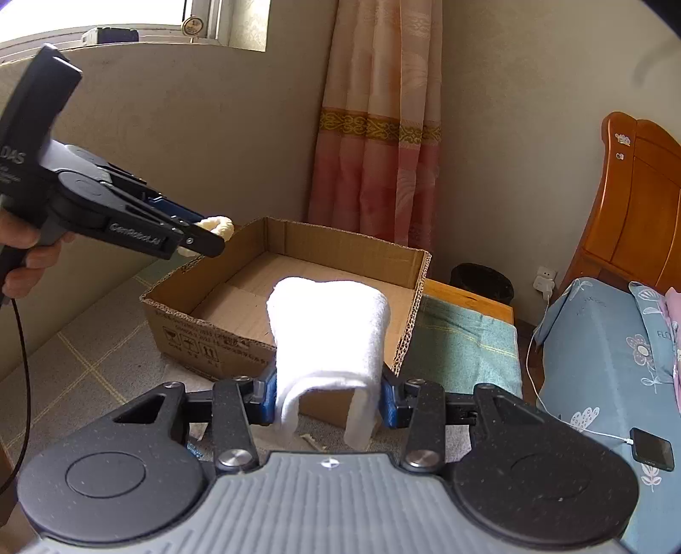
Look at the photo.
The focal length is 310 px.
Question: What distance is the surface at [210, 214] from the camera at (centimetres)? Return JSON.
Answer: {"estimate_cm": 59.2}

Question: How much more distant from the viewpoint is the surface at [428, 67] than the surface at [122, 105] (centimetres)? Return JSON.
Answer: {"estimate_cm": 38.4}

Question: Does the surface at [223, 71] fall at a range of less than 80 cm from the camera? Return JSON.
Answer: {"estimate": true}

